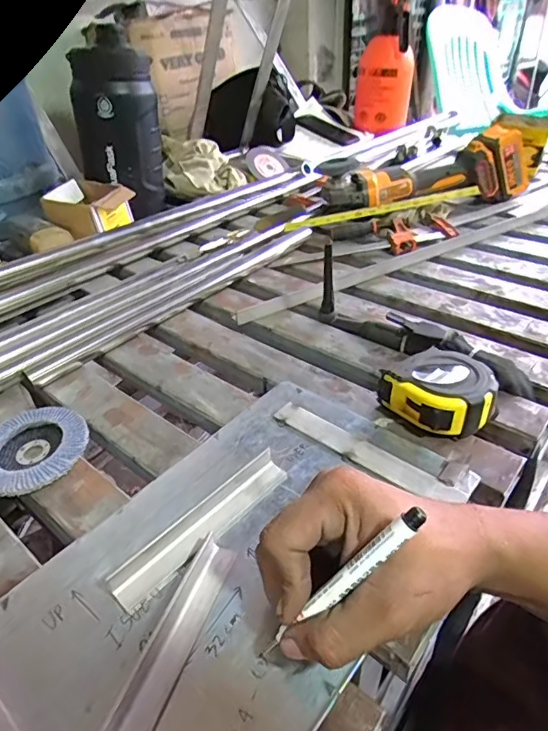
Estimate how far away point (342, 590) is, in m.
0.254
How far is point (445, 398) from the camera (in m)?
0.412
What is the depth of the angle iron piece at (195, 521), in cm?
35.2
